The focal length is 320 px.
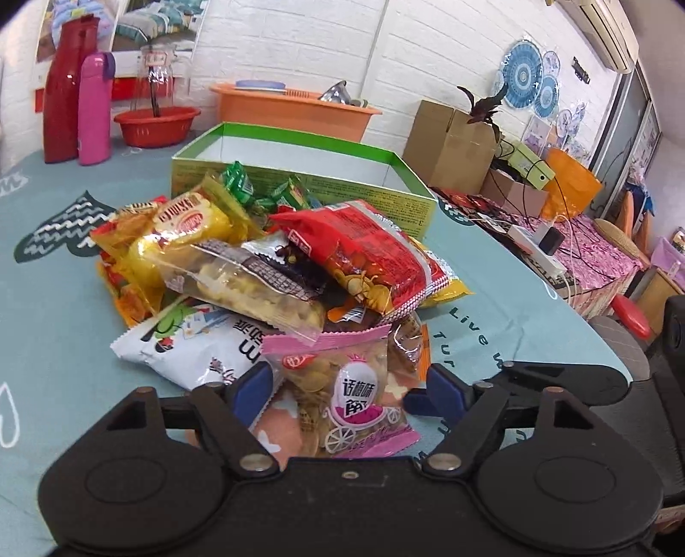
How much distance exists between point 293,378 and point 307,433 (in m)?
0.03

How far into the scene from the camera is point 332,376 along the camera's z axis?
0.14m

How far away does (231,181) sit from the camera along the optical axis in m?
0.23

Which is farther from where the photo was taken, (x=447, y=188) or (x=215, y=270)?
(x=447, y=188)

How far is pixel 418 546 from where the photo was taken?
3.8 cm

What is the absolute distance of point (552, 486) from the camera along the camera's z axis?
44 millimetres

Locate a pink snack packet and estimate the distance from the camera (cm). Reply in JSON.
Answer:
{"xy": [355, 403], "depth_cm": 13.8}

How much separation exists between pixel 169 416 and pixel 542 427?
109mm

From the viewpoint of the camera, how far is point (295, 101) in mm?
444

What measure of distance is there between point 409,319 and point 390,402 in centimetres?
5.4

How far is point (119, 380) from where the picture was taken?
148 mm

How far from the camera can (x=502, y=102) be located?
0.95 metres

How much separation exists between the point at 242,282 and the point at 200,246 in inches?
1.37

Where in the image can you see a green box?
(300, 172)

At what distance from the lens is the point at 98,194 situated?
0.984ft

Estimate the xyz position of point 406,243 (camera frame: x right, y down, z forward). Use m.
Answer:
(0.039, -0.035, 0.220)

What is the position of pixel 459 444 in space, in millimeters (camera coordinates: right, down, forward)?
(25, 35, 65)

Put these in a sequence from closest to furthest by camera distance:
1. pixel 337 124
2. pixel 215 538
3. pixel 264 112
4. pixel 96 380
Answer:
1. pixel 215 538
2. pixel 96 380
3. pixel 264 112
4. pixel 337 124

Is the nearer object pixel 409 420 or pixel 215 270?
pixel 215 270
